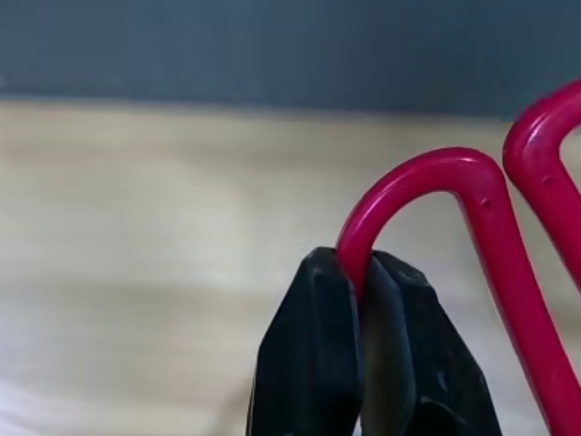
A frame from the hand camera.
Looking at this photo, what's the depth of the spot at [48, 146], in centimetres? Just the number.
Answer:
30.6
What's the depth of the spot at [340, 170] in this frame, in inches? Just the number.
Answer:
11.5
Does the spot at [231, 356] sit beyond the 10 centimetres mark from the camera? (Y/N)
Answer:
Y
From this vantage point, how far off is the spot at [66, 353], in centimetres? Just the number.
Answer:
25.8
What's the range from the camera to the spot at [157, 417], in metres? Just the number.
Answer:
0.245
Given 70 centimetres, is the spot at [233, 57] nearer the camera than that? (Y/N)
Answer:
Y
